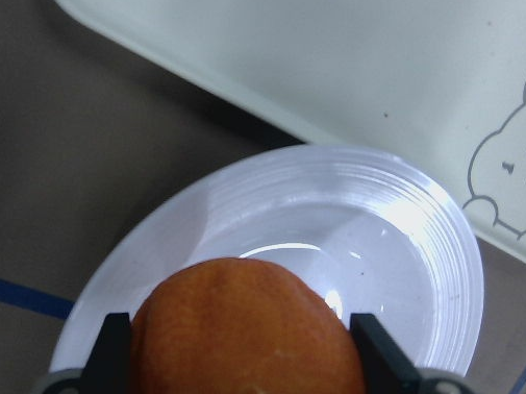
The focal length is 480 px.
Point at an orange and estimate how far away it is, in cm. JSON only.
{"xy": [250, 338], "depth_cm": 12.0}
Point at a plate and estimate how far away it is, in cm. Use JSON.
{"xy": [385, 222], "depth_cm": 22.4}
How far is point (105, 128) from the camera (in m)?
0.201
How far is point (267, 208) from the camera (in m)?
0.201
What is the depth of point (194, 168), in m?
0.218
